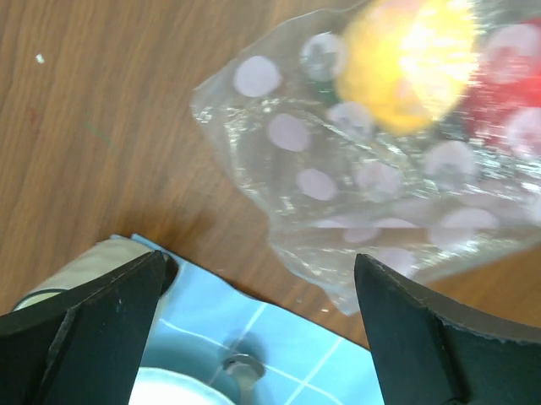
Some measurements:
How much approach distance remains between the fingertips and the blue checked cloth at 209,322? Roughly is fine. Write numbers in words.
five centimetres
The blue checked cloth at 209,322 on the left side of the tool? Write 1 for yes and 0 for no.
1
